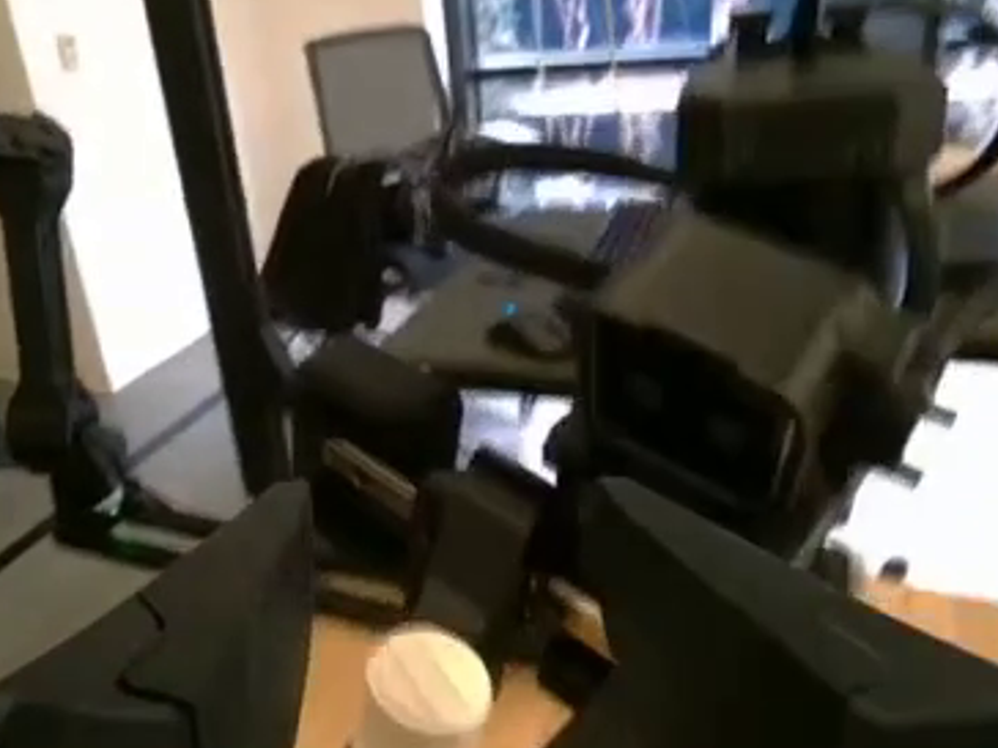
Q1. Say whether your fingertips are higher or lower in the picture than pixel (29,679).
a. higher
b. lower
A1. a

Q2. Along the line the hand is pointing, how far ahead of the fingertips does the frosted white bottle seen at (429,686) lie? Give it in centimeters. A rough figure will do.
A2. 1cm

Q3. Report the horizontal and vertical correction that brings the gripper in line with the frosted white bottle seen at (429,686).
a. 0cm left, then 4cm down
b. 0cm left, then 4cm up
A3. a

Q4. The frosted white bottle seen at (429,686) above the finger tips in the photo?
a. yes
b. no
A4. b

